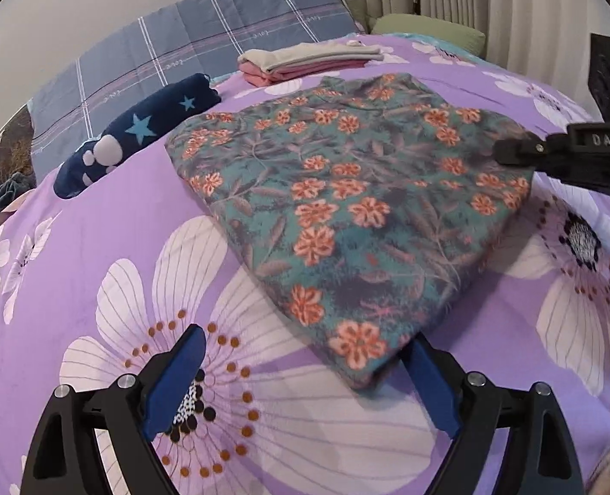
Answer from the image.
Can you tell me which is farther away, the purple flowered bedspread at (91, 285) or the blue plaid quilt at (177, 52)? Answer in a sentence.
I think the blue plaid quilt.
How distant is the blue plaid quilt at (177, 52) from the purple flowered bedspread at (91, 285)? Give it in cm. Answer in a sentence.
My estimate is 95.5 centimeters.
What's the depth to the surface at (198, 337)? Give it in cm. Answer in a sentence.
That's 10.6 centimeters.
